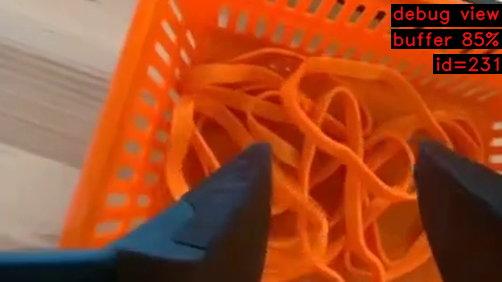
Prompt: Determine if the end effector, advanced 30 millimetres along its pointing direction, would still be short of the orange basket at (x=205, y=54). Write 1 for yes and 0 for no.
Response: 1

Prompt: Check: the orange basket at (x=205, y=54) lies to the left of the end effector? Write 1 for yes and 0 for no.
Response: 1

